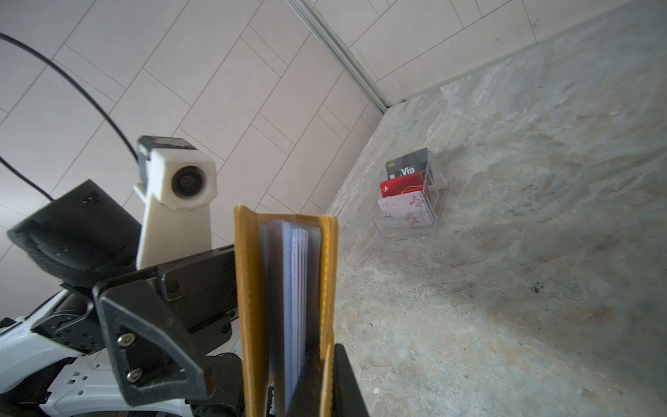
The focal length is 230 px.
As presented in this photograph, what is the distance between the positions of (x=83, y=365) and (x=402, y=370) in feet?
1.512

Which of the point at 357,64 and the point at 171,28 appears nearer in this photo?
the point at 171,28

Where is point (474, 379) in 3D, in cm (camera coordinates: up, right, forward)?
(-14.7, 15.6, 23.7)

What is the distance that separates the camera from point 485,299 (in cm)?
26.7

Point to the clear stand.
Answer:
(438,191)

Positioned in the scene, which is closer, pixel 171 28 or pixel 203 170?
pixel 203 170

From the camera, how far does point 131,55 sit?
0.536 m

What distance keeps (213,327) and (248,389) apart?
0.395ft

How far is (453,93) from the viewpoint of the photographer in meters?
0.514

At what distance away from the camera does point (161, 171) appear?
0.139 metres

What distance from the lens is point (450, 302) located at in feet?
0.970

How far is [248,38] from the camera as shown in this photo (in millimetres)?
617

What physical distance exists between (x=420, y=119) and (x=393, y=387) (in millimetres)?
528

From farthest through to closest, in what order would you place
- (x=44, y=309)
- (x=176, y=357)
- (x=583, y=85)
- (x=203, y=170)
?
(x=583, y=85) > (x=44, y=309) > (x=203, y=170) > (x=176, y=357)

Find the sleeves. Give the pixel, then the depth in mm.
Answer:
(294, 281), 81 mm

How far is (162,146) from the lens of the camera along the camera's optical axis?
5.59 inches

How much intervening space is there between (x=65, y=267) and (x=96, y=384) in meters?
0.262

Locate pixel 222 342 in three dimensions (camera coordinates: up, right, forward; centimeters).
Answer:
(-8.8, -7.9, 18.8)

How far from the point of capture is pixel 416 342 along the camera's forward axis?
11.90 inches
